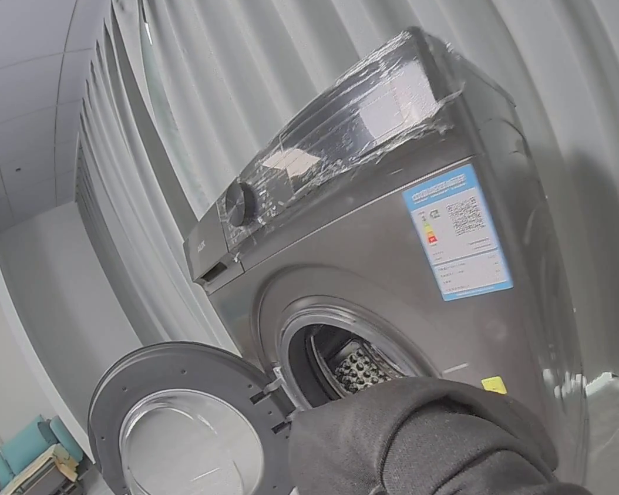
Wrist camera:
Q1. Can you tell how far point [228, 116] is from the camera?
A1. 51 inches

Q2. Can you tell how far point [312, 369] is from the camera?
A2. 23 inches

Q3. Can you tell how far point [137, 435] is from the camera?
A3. 21 inches

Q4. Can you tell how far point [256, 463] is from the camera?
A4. 21 inches

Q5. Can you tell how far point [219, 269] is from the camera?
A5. 23 inches

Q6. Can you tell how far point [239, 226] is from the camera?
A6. 18 inches

